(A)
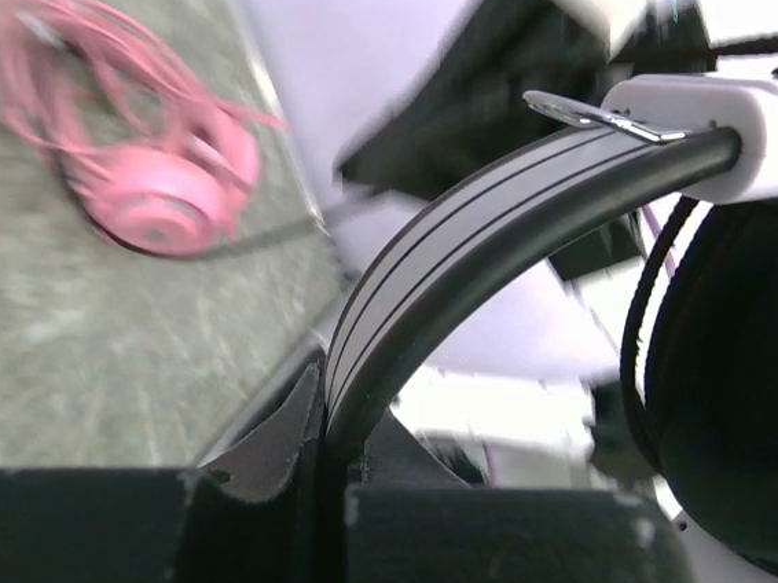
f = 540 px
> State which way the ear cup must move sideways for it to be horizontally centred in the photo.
Right.
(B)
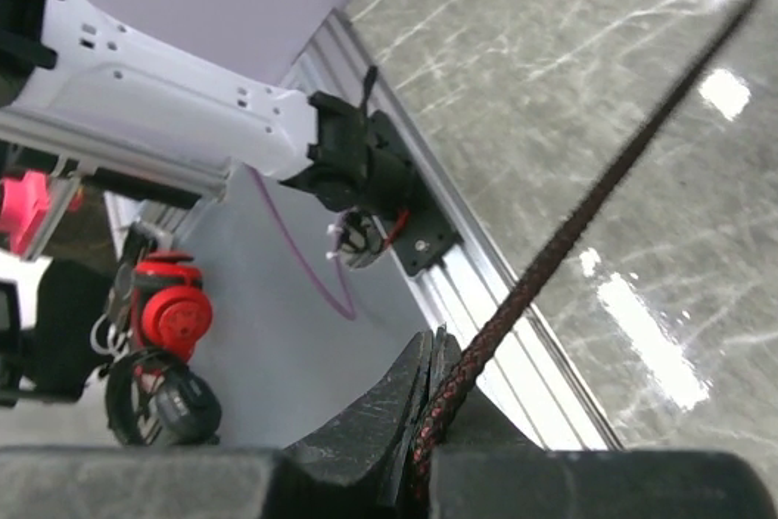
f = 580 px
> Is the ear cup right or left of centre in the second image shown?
Left.
